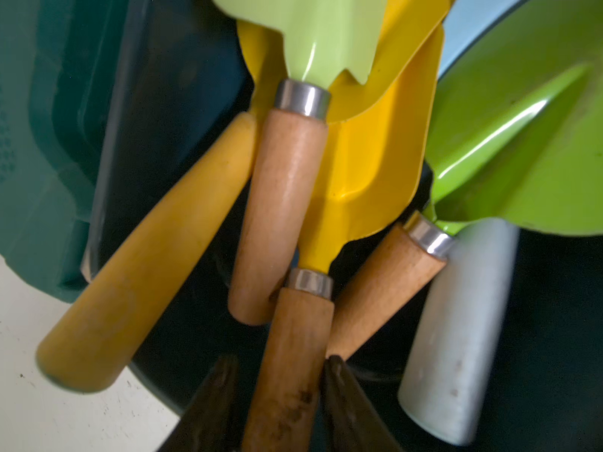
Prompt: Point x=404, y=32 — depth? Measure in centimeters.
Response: 9.2 centimeters

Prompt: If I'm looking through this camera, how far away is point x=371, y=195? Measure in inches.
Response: 4.4 inches

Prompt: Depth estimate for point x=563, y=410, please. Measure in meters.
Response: 0.079 meters

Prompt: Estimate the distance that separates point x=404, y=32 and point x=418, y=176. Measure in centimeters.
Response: 4.8 centimeters

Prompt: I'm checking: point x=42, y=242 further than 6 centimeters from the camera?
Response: yes

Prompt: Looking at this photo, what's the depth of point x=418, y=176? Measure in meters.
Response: 0.100 meters

